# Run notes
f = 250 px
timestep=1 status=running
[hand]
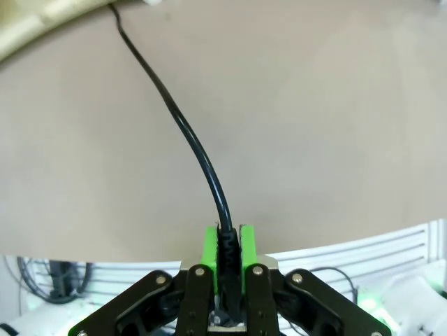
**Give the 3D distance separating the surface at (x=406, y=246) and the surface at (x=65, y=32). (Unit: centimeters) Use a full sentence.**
The surface at (x=406, y=246) and the surface at (x=65, y=32) sit about 79.2 centimetres from each other.

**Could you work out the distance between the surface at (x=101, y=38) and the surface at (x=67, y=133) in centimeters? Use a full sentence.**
In the real scene, the surface at (x=101, y=38) and the surface at (x=67, y=133) are separated by 16.8 centimetres, point to point.

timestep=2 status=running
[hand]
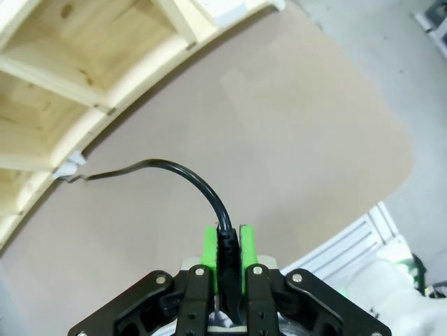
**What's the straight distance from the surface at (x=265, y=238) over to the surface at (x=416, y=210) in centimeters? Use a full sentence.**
distance from the surface at (x=265, y=238) to the surface at (x=416, y=210) is roughly 123.6 centimetres

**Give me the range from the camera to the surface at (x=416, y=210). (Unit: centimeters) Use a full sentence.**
From where the picture was taken, the surface at (x=416, y=210) is about 111.8 centimetres away.

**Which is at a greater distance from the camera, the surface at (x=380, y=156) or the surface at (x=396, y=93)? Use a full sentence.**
Of the surface at (x=380, y=156) and the surface at (x=396, y=93), the one with the larger depth is the surface at (x=396, y=93).

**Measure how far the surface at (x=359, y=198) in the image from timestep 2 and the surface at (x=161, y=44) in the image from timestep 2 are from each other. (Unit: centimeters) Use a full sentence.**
The direct distance between the surface at (x=359, y=198) in the image from timestep 2 and the surface at (x=161, y=44) in the image from timestep 2 works out to 44.6 centimetres.

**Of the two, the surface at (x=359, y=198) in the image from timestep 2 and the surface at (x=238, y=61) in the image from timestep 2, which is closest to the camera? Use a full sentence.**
Of the surface at (x=359, y=198) in the image from timestep 2 and the surface at (x=238, y=61) in the image from timestep 2, the lower depth value goes to the surface at (x=359, y=198) in the image from timestep 2.

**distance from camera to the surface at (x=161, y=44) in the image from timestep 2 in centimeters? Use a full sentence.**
Seen from the camera, the surface at (x=161, y=44) in the image from timestep 2 lies at a depth of 41.5 centimetres.

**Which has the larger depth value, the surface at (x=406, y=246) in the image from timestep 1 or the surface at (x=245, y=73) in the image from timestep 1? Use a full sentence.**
Checking the surface at (x=406, y=246) in the image from timestep 1 against the surface at (x=245, y=73) in the image from timestep 1, the farther from the camera turns out to be the surface at (x=406, y=246) in the image from timestep 1.

